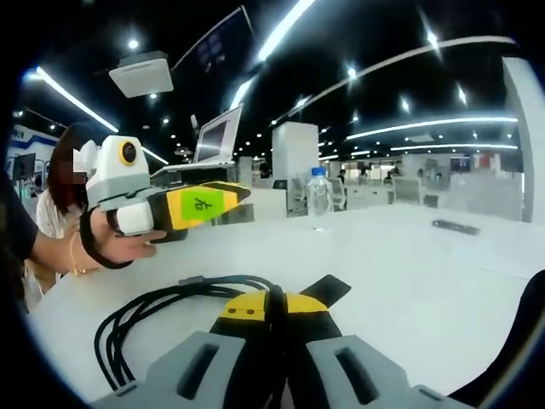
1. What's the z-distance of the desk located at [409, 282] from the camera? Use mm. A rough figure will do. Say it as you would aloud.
One hundred fifty-five millimetres.
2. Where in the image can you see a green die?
Can't see any green die.
